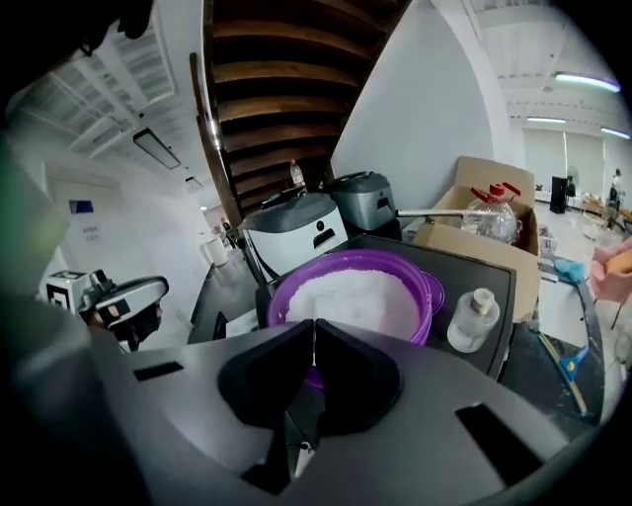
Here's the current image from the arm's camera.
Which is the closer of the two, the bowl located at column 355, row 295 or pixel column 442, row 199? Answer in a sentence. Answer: Between the bowl located at column 355, row 295 and pixel column 442, row 199, the one closer to the camera is the bowl located at column 355, row 295.
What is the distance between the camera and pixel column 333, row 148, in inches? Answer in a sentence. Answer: In camera coordinates, pixel column 333, row 148 has a depth of 61.4 in.
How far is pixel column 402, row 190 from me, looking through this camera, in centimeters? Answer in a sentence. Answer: The camera is separated from pixel column 402, row 190 by 122.9 cm.
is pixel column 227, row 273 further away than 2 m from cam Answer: Yes
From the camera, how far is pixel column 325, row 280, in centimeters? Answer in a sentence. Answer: The z-distance from the camera to pixel column 325, row 280 is 20.9 cm.
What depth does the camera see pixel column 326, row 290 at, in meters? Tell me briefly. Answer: The depth of pixel column 326, row 290 is 0.193 m.
